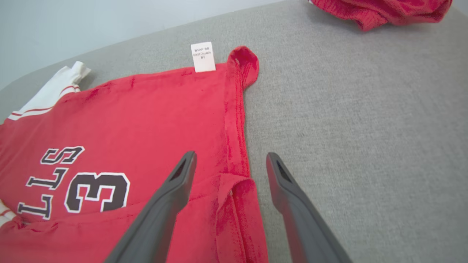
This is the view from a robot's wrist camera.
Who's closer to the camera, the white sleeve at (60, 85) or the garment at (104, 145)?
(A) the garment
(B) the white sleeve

A

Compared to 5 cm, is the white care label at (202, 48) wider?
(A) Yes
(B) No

B

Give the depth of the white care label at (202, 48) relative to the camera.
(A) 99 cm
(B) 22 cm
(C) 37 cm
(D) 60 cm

B

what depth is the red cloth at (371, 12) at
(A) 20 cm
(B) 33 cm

A

